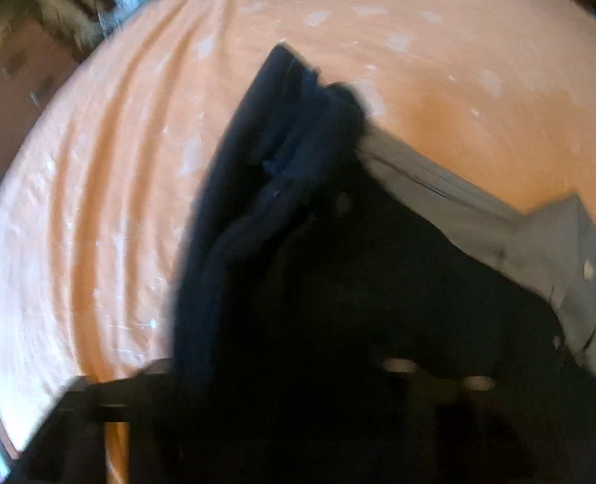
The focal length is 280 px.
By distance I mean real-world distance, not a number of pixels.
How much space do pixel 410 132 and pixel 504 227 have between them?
0.096 m

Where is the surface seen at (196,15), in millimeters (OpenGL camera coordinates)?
(-155, 368, -312)

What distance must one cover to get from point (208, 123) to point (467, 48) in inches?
11.11

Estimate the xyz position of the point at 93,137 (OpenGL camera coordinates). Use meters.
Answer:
(-0.253, 0.134, -0.259)

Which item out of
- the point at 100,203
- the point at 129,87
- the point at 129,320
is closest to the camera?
the point at 129,320

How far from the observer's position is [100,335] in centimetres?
18.2

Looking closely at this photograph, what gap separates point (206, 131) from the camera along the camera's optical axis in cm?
21.6

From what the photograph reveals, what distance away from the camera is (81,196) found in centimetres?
23.3

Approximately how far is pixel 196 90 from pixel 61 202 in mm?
211

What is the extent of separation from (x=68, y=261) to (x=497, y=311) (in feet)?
1.230

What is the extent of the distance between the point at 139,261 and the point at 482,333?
24.7 cm

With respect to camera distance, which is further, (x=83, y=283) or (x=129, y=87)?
(x=129, y=87)

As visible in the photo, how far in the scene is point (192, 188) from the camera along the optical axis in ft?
0.661

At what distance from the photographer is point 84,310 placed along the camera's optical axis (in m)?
0.193

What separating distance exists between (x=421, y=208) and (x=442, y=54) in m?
0.182

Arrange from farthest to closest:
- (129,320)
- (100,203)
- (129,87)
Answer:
(129,87) > (100,203) > (129,320)

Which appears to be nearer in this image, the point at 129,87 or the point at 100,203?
the point at 100,203

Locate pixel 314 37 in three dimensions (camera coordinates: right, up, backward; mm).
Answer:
(22, 217, -236)

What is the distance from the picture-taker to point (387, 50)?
0.701 ft

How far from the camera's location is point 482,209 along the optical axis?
6.11 inches

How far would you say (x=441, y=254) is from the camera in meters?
0.153

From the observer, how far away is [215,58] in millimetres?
249

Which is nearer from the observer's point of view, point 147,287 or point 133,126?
point 147,287
